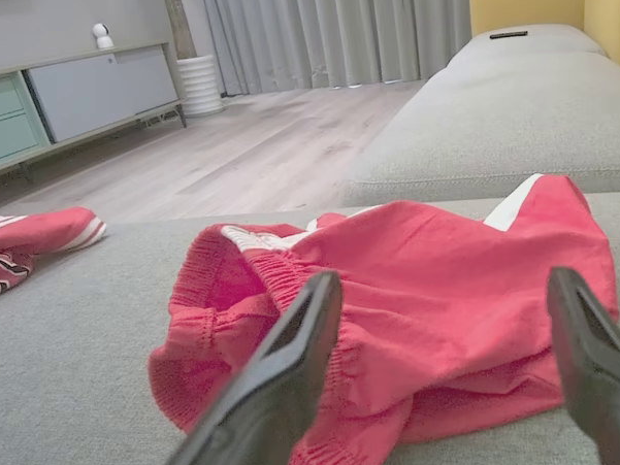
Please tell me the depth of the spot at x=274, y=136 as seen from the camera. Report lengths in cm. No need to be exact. approximately 277 centimetres
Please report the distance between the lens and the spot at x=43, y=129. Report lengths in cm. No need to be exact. approximately 258 centimetres
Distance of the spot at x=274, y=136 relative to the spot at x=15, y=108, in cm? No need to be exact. approximately 108 centimetres
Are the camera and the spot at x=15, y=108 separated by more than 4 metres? no
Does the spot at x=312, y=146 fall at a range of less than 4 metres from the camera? yes
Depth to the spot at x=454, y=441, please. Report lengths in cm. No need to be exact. approximately 22 centimetres
